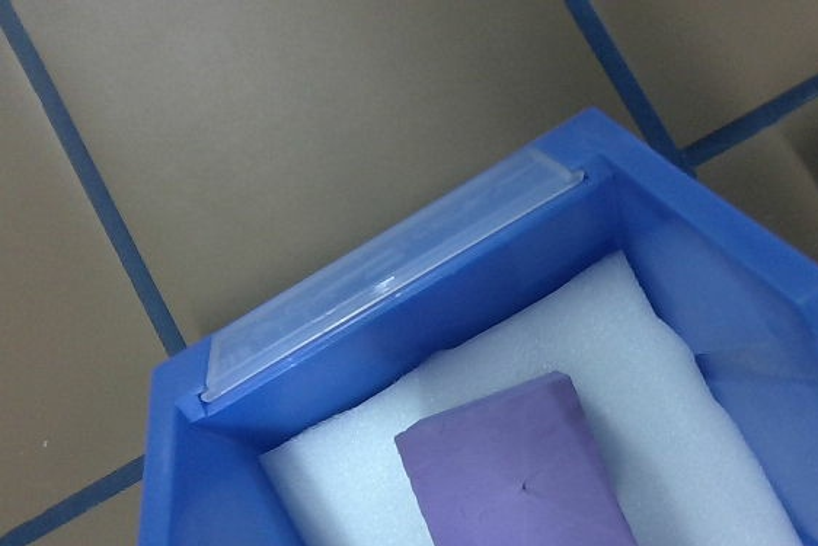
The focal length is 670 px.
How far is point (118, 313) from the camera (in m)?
0.316
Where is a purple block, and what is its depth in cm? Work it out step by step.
Pixel: (505, 469)
Endpoints: (428, 525), (601, 460)
Span in pixels = sqrt((601 - 428)^2 + (525 - 460)^2) = 185 px
True span: about 5.6 cm
Distance from the camera = focal length * true span / span in pixels = 670 * 5.6 / 185 = 20.3 cm
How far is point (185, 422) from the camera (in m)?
0.237
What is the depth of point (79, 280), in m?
0.318
